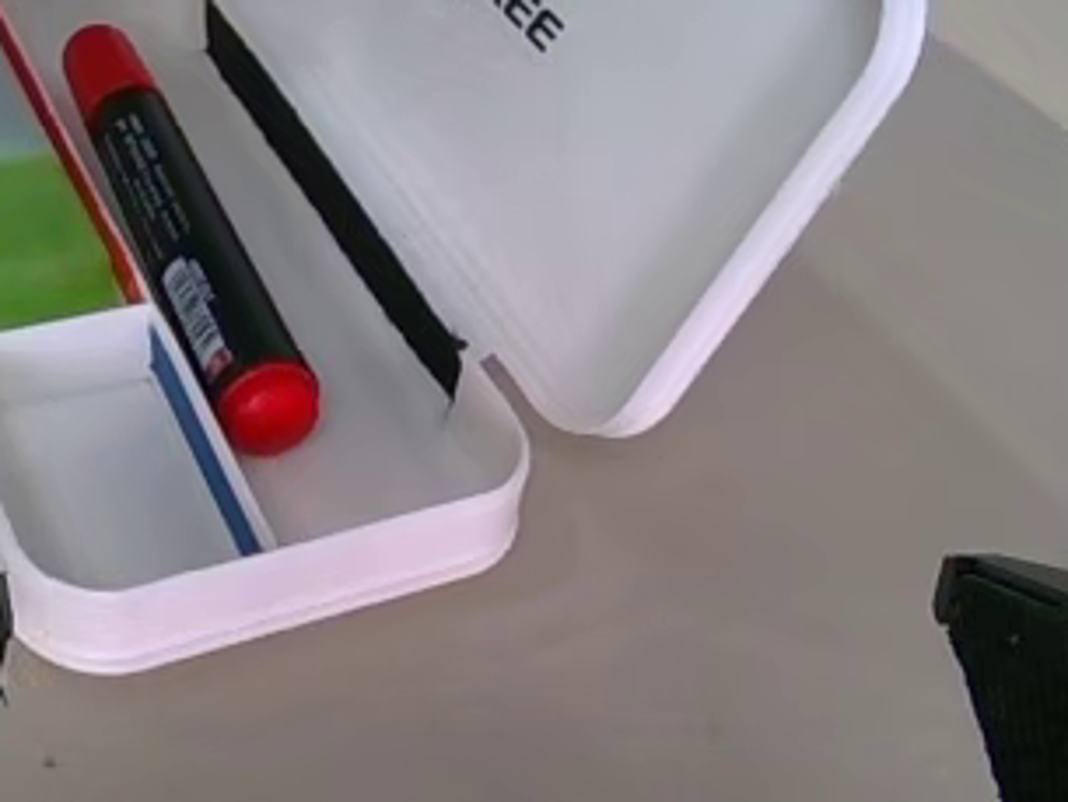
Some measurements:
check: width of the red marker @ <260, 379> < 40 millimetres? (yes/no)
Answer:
Yes.
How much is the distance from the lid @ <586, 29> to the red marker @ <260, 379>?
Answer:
76 millimetres.
